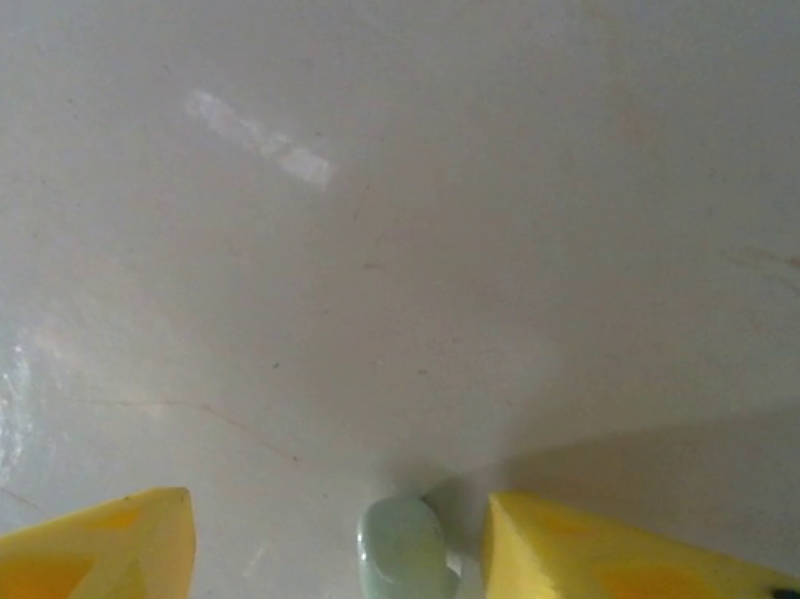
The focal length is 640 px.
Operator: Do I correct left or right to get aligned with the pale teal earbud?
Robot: Right
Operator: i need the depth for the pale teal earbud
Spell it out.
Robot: Ninety-eight millimetres
